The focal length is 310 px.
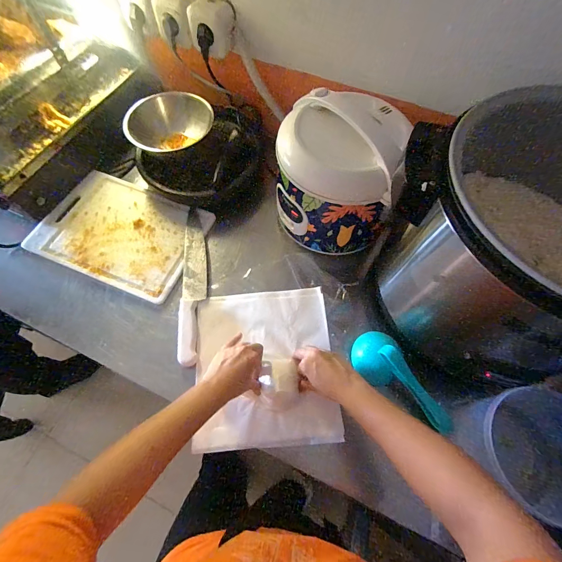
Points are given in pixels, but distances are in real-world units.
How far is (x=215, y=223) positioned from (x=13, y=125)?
41.4 cm

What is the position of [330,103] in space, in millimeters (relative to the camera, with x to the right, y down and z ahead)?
(83, -298, 526)

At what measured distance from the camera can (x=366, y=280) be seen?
633 mm

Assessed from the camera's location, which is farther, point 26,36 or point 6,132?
point 26,36

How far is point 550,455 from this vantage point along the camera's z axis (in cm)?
48.2

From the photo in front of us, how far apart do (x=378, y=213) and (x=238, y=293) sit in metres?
0.310

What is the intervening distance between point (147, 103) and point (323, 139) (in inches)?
16.75

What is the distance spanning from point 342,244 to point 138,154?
1.644ft

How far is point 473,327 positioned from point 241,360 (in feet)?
1.246

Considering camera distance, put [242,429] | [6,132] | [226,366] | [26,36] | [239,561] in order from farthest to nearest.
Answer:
[26,36] > [6,132] > [242,429] > [226,366] > [239,561]

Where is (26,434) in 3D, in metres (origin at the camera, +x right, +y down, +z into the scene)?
(-0.992, 0.600, 1.219)

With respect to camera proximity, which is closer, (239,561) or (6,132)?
(239,561)

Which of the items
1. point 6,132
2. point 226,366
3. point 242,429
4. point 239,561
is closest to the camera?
point 239,561

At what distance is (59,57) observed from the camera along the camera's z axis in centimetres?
61.6

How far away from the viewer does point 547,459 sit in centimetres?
48.3

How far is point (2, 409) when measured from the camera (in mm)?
1134

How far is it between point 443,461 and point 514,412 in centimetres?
32.9

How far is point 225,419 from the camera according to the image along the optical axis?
1.743 feet

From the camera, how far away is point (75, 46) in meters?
0.638

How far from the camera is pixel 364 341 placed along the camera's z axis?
58.2 cm

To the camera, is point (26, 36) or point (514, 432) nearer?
point (514, 432)

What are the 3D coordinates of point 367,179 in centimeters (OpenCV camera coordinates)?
(14.1, -16.5, 50.8)

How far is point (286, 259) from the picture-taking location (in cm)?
67.6
